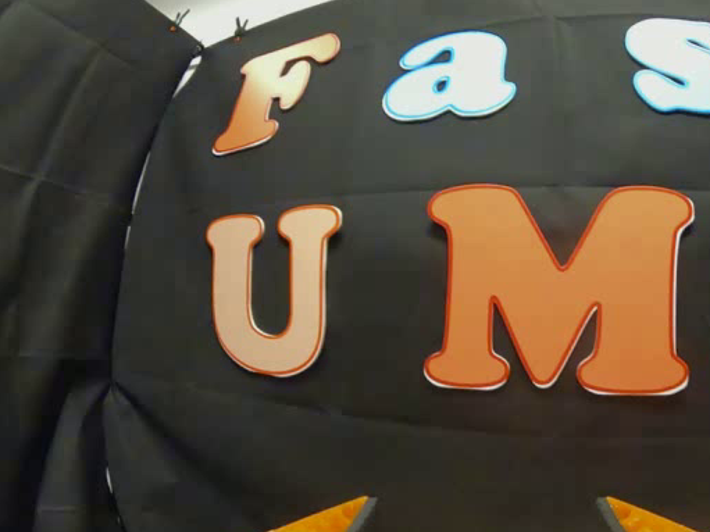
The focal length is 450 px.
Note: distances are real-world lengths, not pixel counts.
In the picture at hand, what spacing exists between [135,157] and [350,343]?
34.35 inches

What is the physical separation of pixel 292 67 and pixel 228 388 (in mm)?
780

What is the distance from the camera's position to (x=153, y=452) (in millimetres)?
937

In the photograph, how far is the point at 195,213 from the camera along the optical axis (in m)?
0.96

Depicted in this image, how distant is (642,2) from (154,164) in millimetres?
1193

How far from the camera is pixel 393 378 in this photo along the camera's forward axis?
64.6 centimetres

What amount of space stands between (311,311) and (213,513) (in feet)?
2.01

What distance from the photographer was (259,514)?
0.77m

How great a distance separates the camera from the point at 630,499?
0.46 m

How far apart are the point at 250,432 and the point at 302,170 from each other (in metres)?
0.56

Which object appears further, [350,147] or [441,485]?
[350,147]

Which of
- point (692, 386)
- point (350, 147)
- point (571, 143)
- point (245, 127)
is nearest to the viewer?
point (692, 386)

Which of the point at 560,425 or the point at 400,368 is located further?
the point at 400,368

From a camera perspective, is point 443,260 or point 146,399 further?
point 146,399

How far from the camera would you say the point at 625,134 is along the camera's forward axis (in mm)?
544

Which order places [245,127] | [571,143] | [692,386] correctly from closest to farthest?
[692,386]
[571,143]
[245,127]

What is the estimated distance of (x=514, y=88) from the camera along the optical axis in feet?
2.12

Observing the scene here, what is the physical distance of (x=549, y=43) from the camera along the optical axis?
0.63 meters

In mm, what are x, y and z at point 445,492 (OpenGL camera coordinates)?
(120, -397, -595)

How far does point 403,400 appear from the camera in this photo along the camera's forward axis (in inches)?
24.98

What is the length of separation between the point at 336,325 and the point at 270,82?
655 mm

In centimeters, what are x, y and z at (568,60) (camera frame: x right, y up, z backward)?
(32.6, 40.5, -60.9)

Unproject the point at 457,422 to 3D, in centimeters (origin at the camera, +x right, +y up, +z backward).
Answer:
(14.0, -25.7, -59.1)
